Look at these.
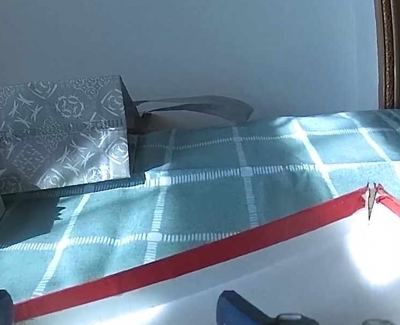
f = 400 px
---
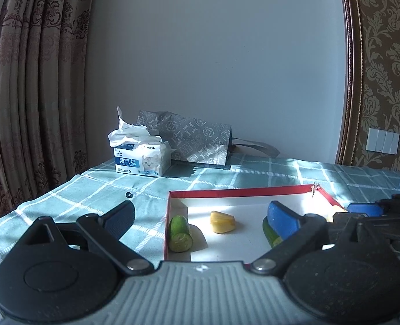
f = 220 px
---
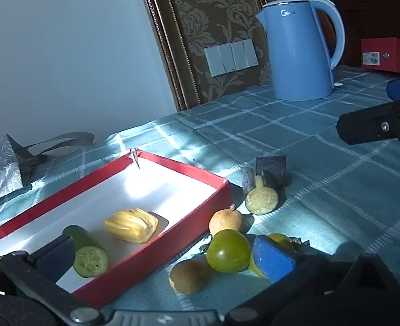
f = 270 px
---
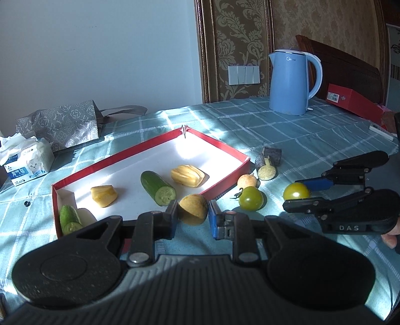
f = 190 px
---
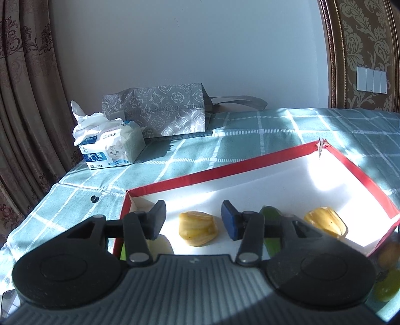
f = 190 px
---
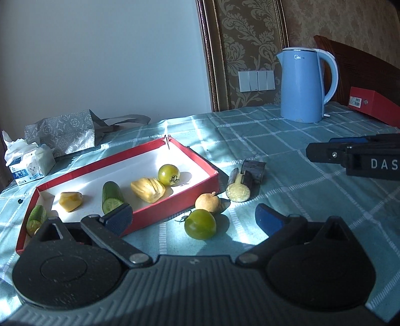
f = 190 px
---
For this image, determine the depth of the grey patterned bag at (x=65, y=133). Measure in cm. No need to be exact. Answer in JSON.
{"value_cm": 48}
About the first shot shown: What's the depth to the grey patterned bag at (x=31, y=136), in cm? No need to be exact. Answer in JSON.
{"value_cm": 44}
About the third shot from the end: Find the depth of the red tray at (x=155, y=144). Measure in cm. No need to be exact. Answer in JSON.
{"value_cm": 40}
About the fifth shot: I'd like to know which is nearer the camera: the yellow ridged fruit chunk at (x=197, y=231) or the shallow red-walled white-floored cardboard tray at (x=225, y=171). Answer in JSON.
{"value": "yellow ridged fruit chunk"}
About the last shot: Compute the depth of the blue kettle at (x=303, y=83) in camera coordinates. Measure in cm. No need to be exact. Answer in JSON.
{"value_cm": 45}
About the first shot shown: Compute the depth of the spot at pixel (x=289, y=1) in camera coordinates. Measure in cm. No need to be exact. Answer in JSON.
{"value_cm": 67}
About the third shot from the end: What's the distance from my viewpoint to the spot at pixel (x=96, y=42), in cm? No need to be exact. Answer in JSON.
{"value_cm": 59}
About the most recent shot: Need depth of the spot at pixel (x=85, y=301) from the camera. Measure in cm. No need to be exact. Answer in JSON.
{"value_cm": 4}
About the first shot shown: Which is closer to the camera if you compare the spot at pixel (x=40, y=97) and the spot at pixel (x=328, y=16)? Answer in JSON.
{"value": "spot at pixel (x=40, y=97)"}
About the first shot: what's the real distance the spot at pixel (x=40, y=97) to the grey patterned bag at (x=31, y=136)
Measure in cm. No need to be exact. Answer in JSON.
{"value_cm": 5}
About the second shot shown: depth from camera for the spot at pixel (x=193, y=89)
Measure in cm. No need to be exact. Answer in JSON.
{"value_cm": 88}
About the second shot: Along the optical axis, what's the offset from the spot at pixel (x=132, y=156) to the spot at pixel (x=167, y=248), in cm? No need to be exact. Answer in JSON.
{"value_cm": -25}
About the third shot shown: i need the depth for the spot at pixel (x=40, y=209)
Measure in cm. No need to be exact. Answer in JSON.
{"value_cm": 31}
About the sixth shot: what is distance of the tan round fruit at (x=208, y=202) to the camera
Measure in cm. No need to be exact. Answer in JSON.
{"value_cm": 22}
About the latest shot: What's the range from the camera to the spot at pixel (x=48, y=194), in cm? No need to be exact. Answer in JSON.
{"value_cm": 30}
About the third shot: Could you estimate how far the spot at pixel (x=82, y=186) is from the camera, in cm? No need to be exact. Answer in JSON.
{"value_cm": 35}
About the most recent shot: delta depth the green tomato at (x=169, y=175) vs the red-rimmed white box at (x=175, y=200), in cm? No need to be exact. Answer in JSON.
{"value_cm": 5}
